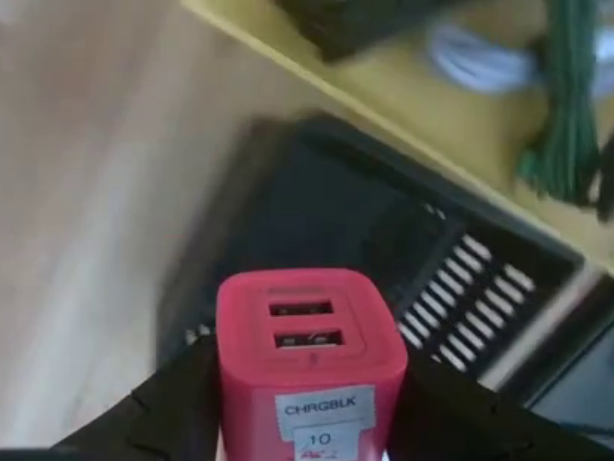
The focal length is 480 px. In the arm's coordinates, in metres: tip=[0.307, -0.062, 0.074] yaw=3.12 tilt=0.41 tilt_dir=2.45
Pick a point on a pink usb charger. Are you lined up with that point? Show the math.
Pink usb charger: pixel (304, 388)
Going straight down, the gripper lands at: (299, 352)
Offset right in the picture ≈ -0.010 m
Offset up in the picture ≈ 0.018 m, ignoring height (the point only appears below the landing spot because of the viewpoint)
Picture right, in the arm's axes = (cos(yaw), sin(yaw)) = (cos(3.12), sin(3.12)) = (-1.000, 0.022)
Picture up, in the arm's axes = (-sin(yaw), cos(yaw)) = (-0.022, -1.000)
Move = offset right × picture right + offset up × picture up = -0.010 × (-1.000, 0.022) + 0.018 × (-0.022, -1.000) = (0.010, -0.018) m
Goal = tip + move = (0.307, -0.062) + (0.010, -0.018) = (0.317, -0.080) m
Length of the move = √(0.010² + (-0.018)²) = 0.021 m
Lined up (within 0.02 m)? 0.021 ≥ 0.02, so no
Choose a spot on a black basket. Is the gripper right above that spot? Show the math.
Black basket: pixel (370, 240)
Going straight down, the gripper lands at: (299, 352)
Offset right in the picture ≈ 0.076 m
Offset up in the picture ≈ -0.035 m, ignoring height (the point only appears above the landing spot because of the viewpoint)
Picture right, in the arm's axes = (cos(yaw), sin(yaw)) = (cos(3.12), sin(3.12)) = (-1.000, 0.022)
Picture up, in the arm's axes = (-sin(yaw), cos(yaw)) = (-0.022, -1.000)
Move = offset right × picture right + offset up × picture up = 0.076 × (-1.000, 0.022) + (-0.035) × (-0.022, -1.000) = (-0.075, 0.037) m
Goal = tip + move = (0.307, -0.062) + (-0.075, 0.037) = (0.232, -0.025) m
Length of the move = √((-0.075)² + 0.037²) = 0.084 m
Lined up (within 0.02 m)? 0.084 ≥ 0.02, so no
